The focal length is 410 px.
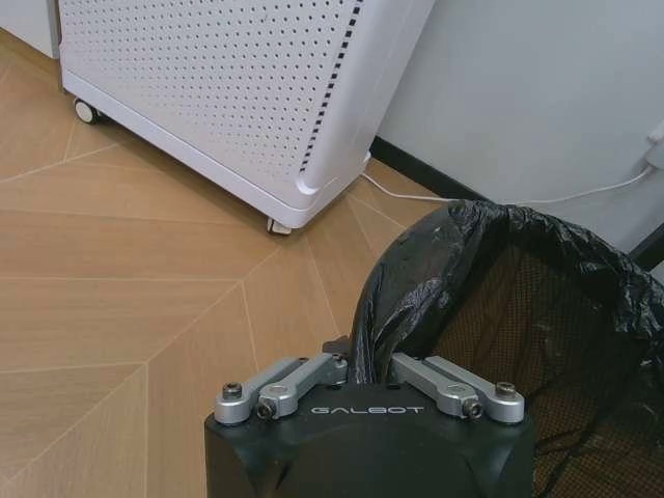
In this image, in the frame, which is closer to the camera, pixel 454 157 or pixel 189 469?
pixel 189 469

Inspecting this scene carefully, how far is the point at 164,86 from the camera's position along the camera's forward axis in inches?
26.56

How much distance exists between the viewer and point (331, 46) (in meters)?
0.525

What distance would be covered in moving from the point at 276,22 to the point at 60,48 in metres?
0.474

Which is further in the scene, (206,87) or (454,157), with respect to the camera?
(454,157)

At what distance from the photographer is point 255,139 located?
64.8cm

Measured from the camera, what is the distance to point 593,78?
33.11 inches

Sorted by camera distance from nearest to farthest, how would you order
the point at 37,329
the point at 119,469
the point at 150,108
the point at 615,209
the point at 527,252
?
the point at 527,252 < the point at 119,469 < the point at 37,329 < the point at 150,108 < the point at 615,209

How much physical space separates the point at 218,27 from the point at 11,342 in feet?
1.615

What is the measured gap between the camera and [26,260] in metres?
0.561

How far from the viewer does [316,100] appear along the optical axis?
1.878ft

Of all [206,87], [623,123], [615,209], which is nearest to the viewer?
[206,87]

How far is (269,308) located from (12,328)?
0.328 m

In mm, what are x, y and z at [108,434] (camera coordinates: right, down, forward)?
(-247, 197, 445)

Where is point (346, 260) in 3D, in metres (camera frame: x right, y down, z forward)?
(0.024, 0.012, 0.791)

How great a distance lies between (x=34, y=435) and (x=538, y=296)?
1.631ft

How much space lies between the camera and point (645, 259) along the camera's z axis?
2.744 feet

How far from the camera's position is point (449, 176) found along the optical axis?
1.078m

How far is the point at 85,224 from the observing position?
641mm

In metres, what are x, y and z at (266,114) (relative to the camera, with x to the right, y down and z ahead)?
(-0.102, -0.213, 0.618)

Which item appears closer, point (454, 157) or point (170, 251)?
point (170, 251)

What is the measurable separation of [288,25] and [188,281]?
0.395m

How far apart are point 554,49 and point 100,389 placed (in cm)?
101.5
